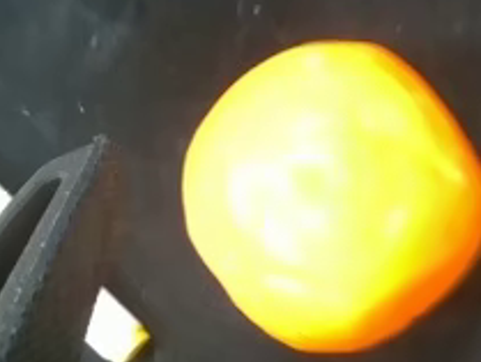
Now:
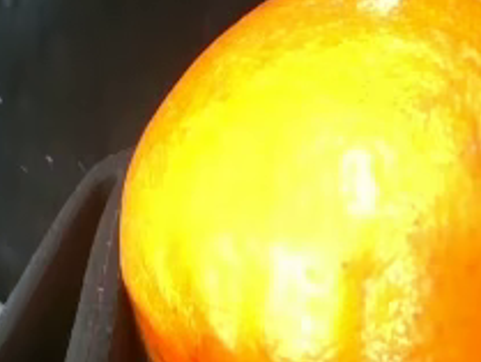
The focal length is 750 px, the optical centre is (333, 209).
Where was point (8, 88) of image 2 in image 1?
[88, 101]
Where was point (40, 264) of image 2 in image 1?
on the gripper
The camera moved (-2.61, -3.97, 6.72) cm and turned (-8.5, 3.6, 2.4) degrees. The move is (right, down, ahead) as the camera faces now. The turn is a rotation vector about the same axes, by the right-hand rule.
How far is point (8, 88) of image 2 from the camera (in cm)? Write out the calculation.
Match in image 1: (88, 101)
Lens distortion: small
Corrected for the turn = (88, 101) rotated by (8.5, -3.6, -2.4) degrees = (19, -8)
Disparity in y = -8 − 88 = -96 px
Pixels from centre = -8 − 209 = -217 px
Depth = (focal length × move down − pixels from centre × move ahead) ÷ disparity = (750 × (-3.97) − (-217) × 6.72) ÷ (-96) = (-2977.5 − (-1458.24)) ÷ (-96) = -1519.26 ÷ (-96) = 15.8 cm
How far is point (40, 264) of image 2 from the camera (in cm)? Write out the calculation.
Match in image 1: it moves with the camera, so can't triangulate
Estimated depth ≈ 9.5 cm
